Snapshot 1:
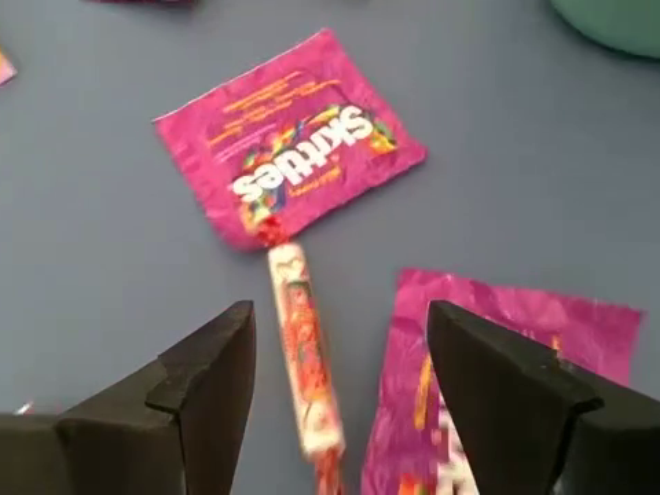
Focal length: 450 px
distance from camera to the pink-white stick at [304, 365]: 13 cm
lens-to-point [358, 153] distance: 17 cm
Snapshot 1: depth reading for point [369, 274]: 15 cm
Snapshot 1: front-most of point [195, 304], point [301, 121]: point [195, 304]
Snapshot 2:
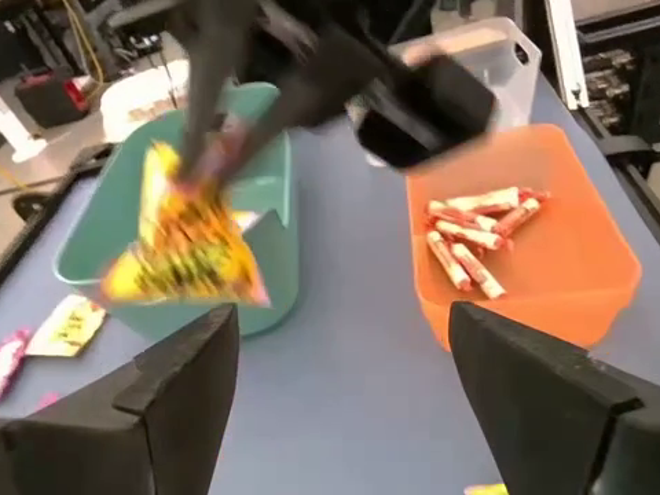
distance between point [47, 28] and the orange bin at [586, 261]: 483 cm
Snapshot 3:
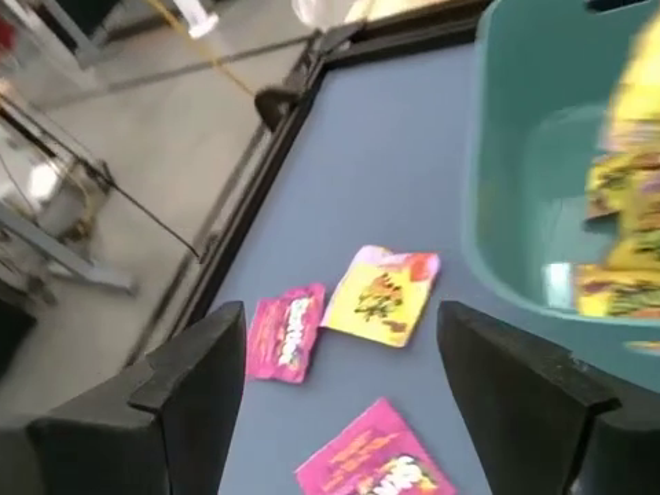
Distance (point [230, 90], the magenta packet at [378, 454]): 286 cm
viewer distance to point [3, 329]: 198 cm
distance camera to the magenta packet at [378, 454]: 29 cm
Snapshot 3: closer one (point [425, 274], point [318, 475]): point [318, 475]
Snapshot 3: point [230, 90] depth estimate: 282 cm
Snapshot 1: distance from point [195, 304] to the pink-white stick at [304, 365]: 4 cm
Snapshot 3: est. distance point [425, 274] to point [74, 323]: 210 cm
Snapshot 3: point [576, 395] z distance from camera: 6 cm
